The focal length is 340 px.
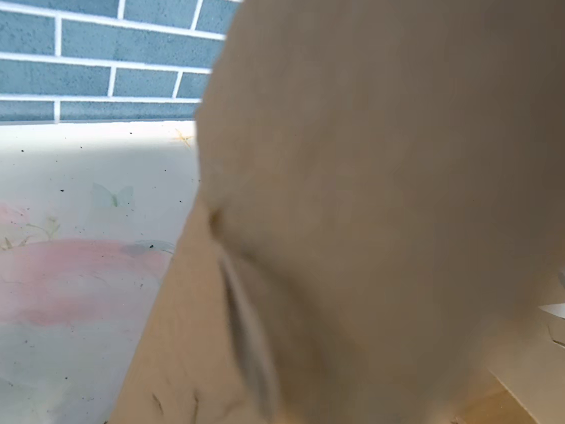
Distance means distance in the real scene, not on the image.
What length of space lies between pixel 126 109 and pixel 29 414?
0.365 meters

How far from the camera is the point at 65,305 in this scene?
21.9 cm

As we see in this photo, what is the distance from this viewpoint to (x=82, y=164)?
12.56 inches

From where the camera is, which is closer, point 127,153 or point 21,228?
point 21,228

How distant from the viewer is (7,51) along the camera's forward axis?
0.978ft

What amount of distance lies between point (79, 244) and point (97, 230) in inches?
0.86

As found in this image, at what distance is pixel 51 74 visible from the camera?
0.340 metres

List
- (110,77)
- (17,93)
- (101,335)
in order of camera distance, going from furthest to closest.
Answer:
(110,77) → (17,93) → (101,335)

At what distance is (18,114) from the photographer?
1.114 ft

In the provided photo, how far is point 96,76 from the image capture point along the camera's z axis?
377mm

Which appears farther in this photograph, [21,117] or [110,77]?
[110,77]

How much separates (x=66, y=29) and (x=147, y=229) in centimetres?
21.0

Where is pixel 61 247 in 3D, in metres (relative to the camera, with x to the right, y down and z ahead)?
(-0.185, 0.026, 0.248)

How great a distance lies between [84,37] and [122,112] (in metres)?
0.101

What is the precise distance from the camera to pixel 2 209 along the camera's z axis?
242mm

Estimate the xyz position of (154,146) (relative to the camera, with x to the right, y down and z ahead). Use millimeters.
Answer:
(-156, -72, 394)

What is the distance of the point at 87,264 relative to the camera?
25.0cm

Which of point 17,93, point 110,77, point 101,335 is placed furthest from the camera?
point 110,77

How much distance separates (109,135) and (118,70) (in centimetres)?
7.8

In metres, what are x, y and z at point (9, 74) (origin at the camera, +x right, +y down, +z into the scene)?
(-0.281, -0.136, 0.311)

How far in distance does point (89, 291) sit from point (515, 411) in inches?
12.88

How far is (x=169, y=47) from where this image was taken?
1.376 ft
